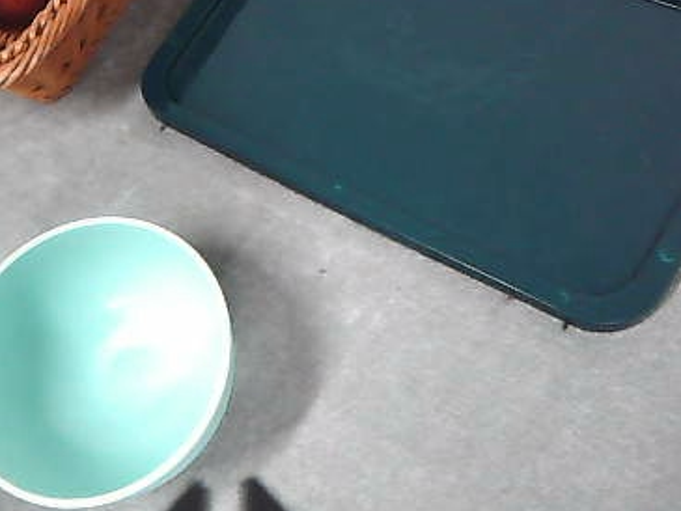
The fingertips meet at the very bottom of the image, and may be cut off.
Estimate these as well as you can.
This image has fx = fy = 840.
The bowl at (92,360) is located 27.0cm from the end effector's fingertips.
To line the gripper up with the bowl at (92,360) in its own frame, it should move 6.0cm left and 9.2cm down.
